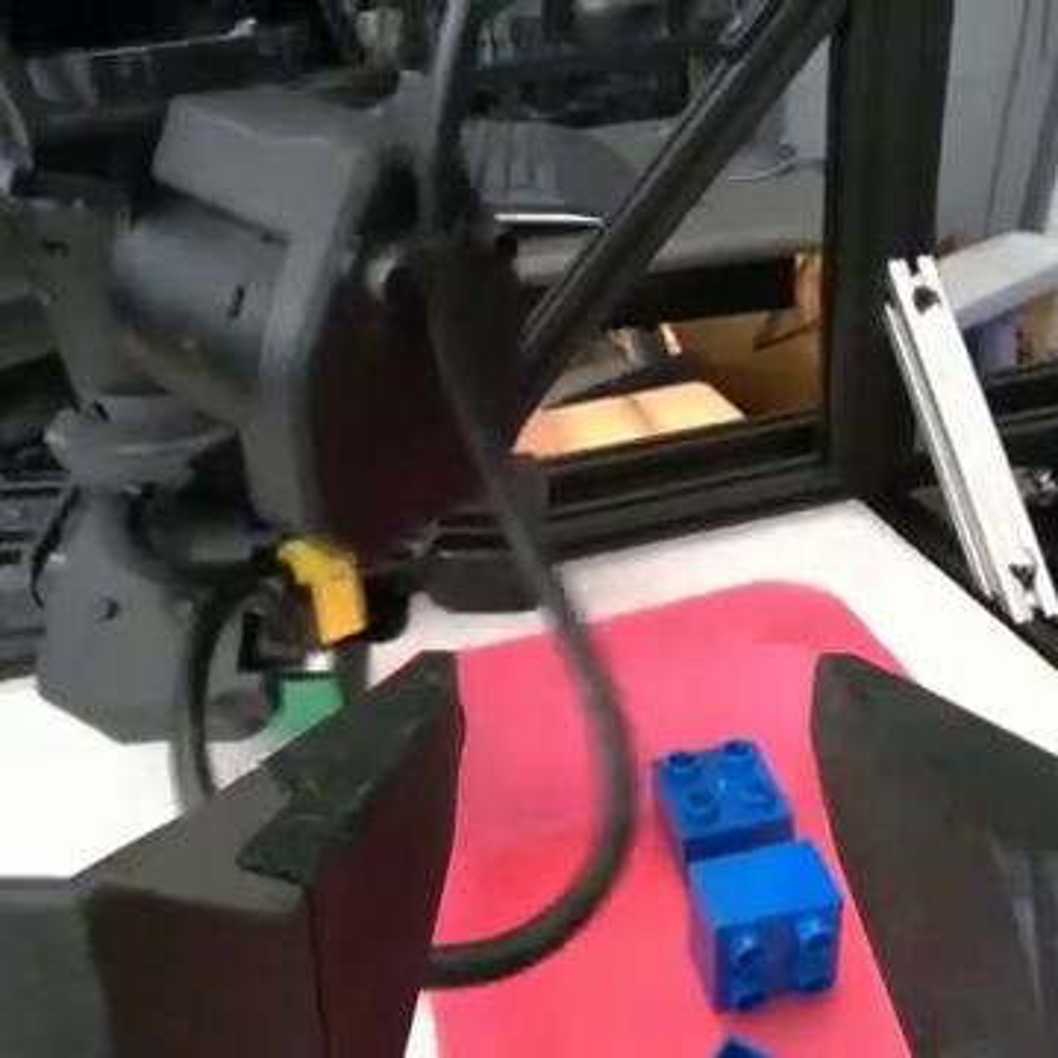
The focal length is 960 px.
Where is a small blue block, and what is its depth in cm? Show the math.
Position in the image: (762, 894)
Opposite edges: (750, 849), (781, 990)
Size in the image = √((781 - 750)² + (990 - 849)²) = 144 px
True size ≈ 3.3 cm
Depth = focal length × true size / size in the image = 960 × 3.3 / 144 = 22.0 cm
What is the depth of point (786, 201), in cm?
72.8
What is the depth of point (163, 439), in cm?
21.7
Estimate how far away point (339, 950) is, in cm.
6.5
